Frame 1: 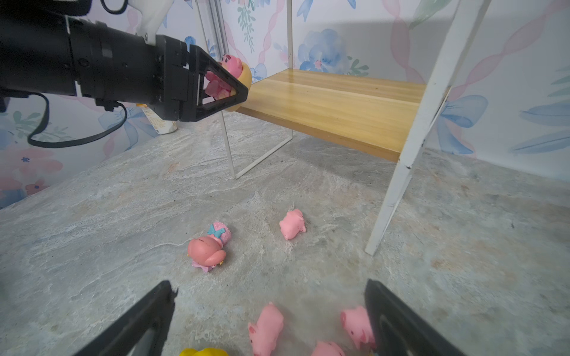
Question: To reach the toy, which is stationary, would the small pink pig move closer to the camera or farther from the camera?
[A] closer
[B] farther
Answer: [B] farther

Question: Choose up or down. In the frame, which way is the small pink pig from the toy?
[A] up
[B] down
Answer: [B] down

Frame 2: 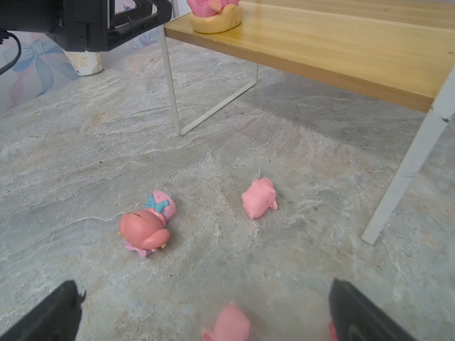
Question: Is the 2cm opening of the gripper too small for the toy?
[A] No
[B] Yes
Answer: [B] Yes

